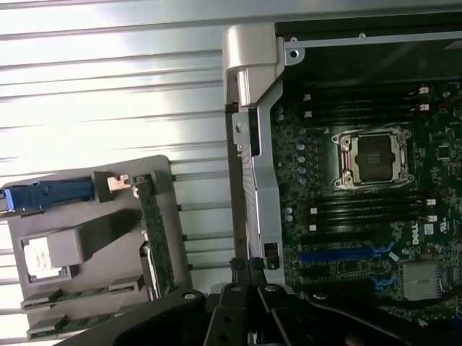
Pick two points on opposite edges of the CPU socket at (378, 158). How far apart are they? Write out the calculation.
True size ≈ 8.5 cm
Endpoints: (339, 161), (406, 157)
Size in the image = √((406 - 339)² + (161 - 157)²) = 67 px
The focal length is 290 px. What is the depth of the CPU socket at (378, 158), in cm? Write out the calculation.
Depth = focal length · true size / size in the image = 290 · 8.5 / 67 = 36.8 cm
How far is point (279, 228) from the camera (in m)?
0.20
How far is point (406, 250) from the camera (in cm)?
35.7
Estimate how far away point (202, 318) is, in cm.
9.9
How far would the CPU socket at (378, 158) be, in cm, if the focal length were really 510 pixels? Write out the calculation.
Depth = focal length · true size / size in the image = 510 · 8.5 / 67 = 64.7 cm
